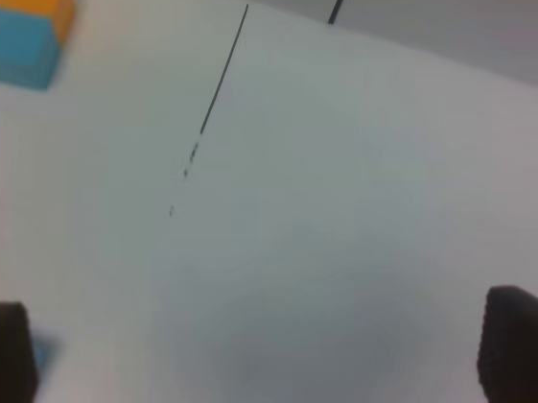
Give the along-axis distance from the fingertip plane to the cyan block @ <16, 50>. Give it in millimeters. Around 302 mm.
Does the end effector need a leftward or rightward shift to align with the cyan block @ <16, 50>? Left.
